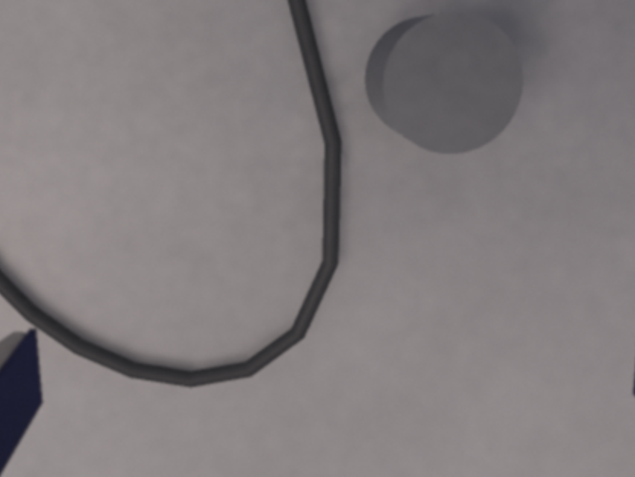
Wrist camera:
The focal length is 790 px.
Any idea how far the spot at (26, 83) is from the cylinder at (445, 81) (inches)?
Straight line: 4.7in.
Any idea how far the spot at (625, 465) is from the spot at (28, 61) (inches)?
Straight line: 8.9in.
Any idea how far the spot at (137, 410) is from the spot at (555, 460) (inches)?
Straight line: 5.3in.
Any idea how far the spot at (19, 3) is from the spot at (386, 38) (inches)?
Straight line: 4.1in.
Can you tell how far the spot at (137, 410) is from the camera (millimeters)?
249mm or so.
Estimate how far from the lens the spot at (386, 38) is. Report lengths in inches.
It's roughly 8.5in from the lens.
